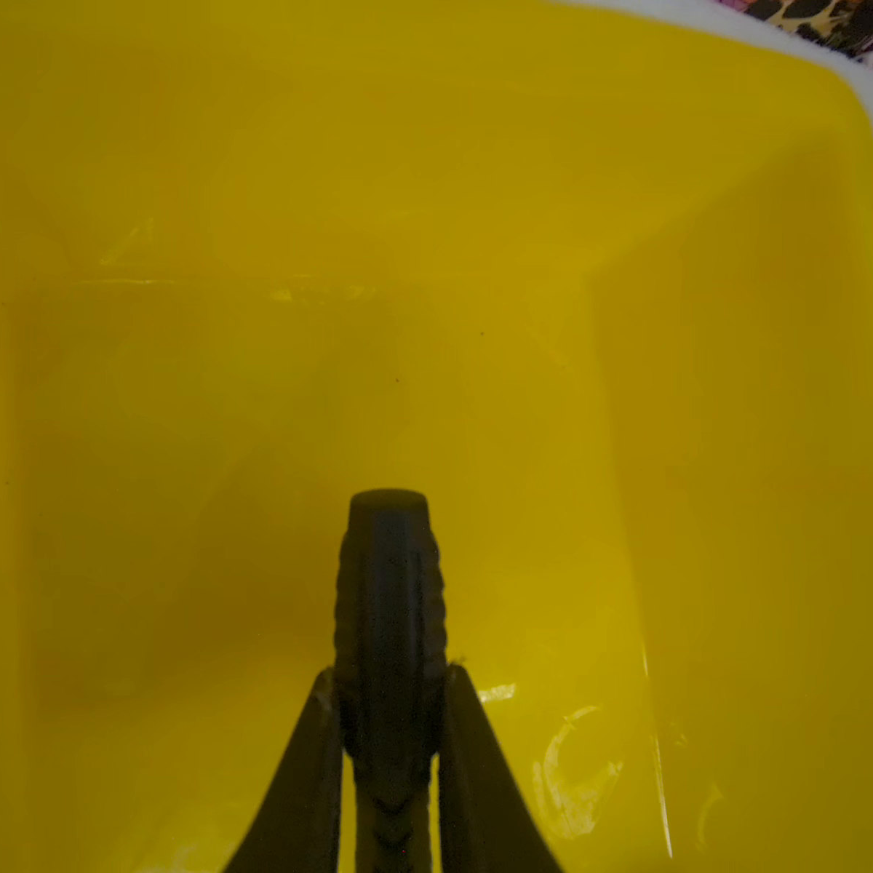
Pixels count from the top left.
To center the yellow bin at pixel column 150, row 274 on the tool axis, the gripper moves 0.056 m left and 0.065 m up.
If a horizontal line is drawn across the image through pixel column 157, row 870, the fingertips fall above it.
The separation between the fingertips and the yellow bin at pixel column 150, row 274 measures 0.103 m.
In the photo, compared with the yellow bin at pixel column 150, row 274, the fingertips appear lower.
